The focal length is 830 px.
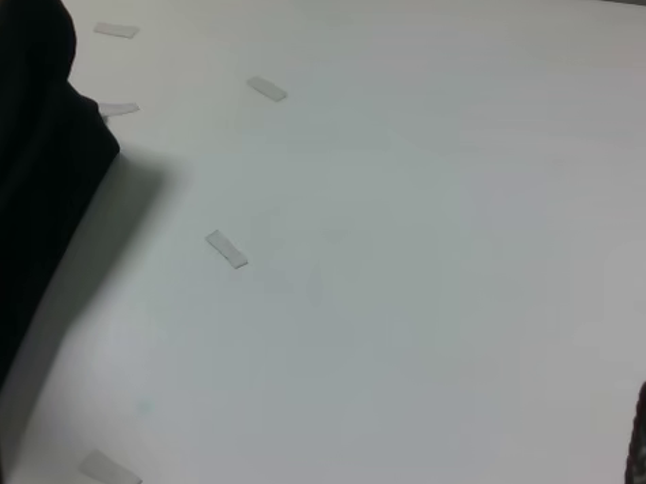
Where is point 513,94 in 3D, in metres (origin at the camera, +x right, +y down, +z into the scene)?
(0.127, -0.099, 0.562)

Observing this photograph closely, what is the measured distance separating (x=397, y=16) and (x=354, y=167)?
6.75 inches

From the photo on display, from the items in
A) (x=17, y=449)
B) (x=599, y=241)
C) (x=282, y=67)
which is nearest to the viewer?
(x=17, y=449)

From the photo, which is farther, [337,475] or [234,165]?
[234,165]

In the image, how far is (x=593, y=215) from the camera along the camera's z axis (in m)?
0.488

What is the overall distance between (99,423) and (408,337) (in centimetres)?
15.7

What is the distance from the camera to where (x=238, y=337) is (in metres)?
0.418

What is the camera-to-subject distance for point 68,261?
1.459ft

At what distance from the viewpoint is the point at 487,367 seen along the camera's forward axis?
16.28 inches

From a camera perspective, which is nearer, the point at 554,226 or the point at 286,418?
the point at 286,418

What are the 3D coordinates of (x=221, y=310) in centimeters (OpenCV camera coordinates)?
(-5.3, 3.6, 42.9)

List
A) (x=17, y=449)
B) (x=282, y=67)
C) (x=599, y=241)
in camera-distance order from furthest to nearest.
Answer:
(x=282, y=67)
(x=599, y=241)
(x=17, y=449)

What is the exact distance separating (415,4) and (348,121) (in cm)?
15.1

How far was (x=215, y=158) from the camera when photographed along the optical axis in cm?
51.0

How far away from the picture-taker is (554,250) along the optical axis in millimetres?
468

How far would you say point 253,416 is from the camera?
1.273ft

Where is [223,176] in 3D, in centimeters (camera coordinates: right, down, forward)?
(-6.0, -4.0, 49.9)

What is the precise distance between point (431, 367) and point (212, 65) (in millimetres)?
279

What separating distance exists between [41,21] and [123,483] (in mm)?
214

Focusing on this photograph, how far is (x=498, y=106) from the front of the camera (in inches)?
21.74

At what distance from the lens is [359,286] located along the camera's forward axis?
44.5 cm

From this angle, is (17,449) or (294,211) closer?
(17,449)

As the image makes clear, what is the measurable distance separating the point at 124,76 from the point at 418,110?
20.1cm
